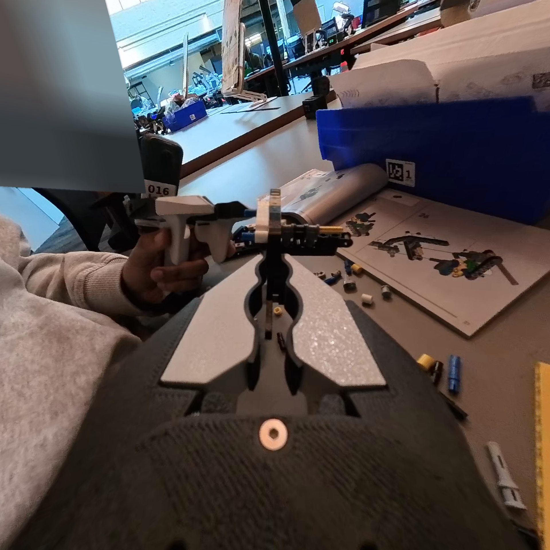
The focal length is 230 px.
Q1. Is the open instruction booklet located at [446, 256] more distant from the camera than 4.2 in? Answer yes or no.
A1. yes

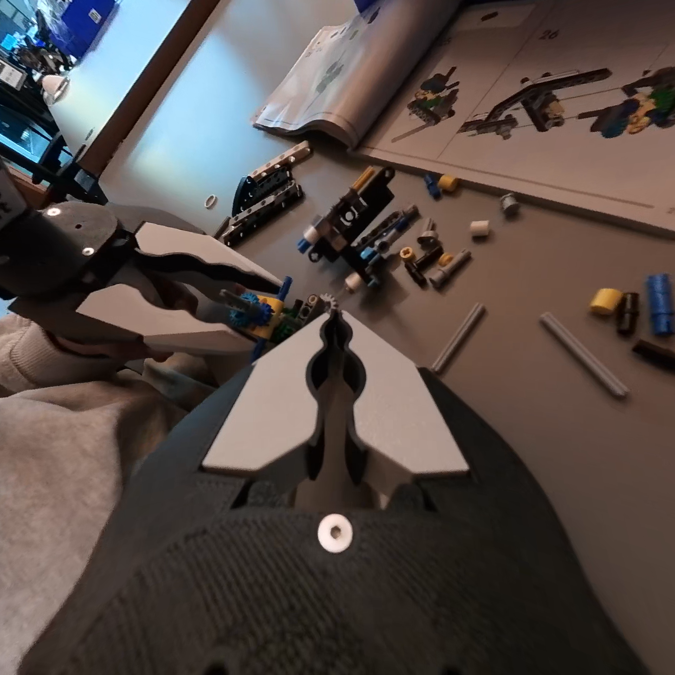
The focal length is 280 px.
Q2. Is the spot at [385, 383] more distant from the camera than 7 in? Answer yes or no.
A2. no

